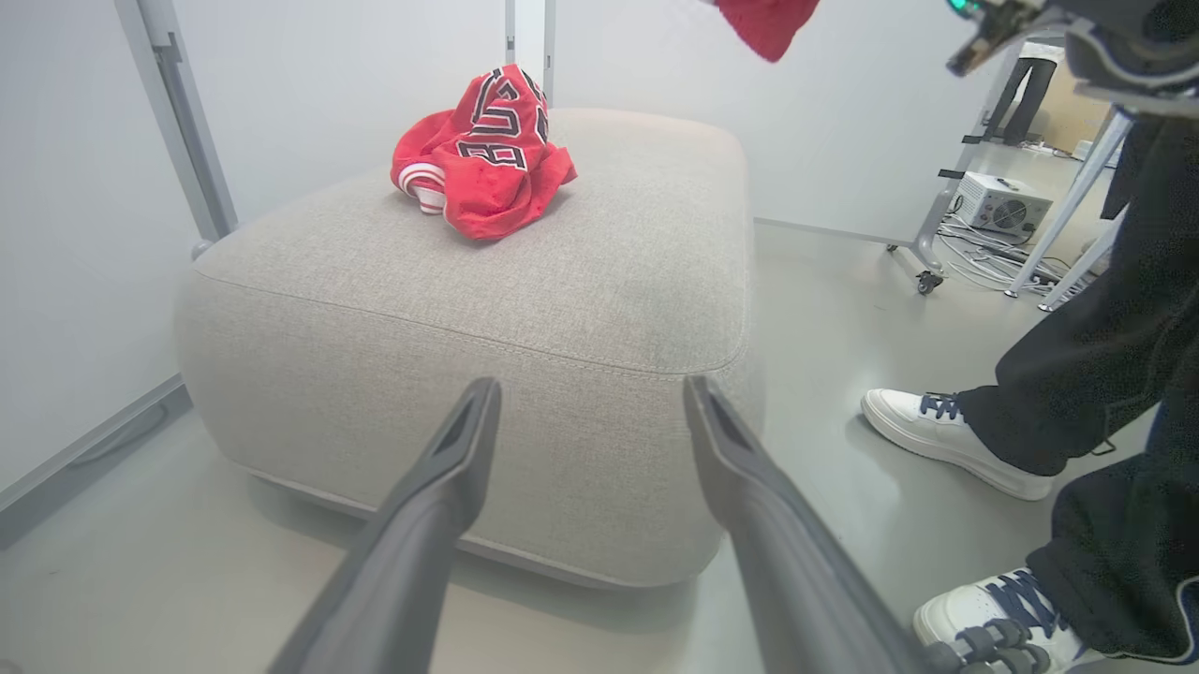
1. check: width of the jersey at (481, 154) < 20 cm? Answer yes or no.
yes
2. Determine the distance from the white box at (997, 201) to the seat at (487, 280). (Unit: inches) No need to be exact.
approx. 71 in
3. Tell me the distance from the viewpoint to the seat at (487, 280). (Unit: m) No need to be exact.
approx. 0.35 m
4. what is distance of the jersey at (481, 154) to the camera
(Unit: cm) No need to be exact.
approx. 39 cm
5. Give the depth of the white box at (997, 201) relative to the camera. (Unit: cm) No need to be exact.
approx. 143 cm
